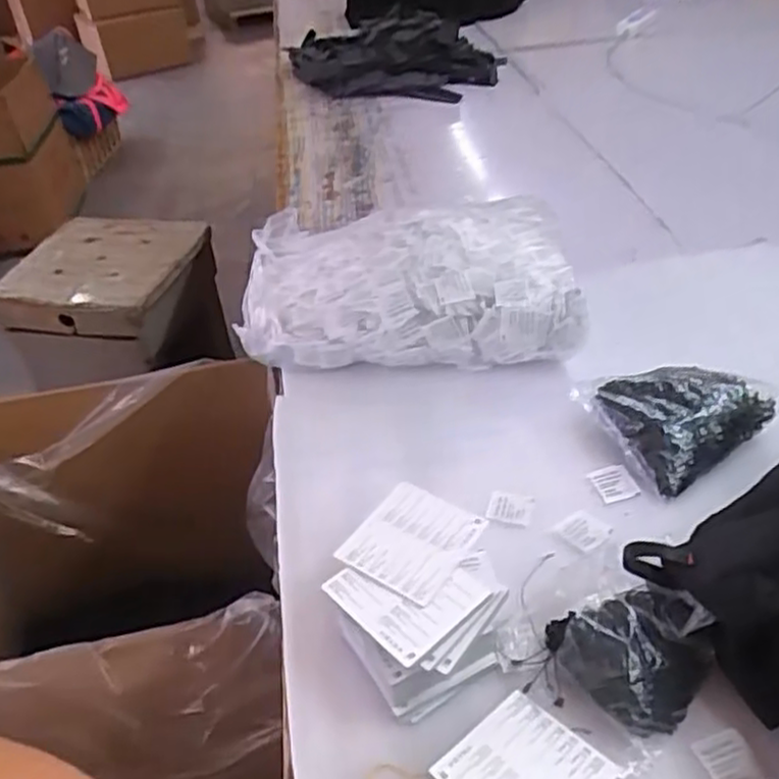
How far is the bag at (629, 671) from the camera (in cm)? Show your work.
Endpoints: (547, 648), (710, 648)
True span ≈ 12.2 cm
Span in the image = 710 − 547 = 163 px
Focal length ≈ 730 px
Depth = focal length × true span / span in the image = 730 × 12.2 / 163 = 54.6 cm
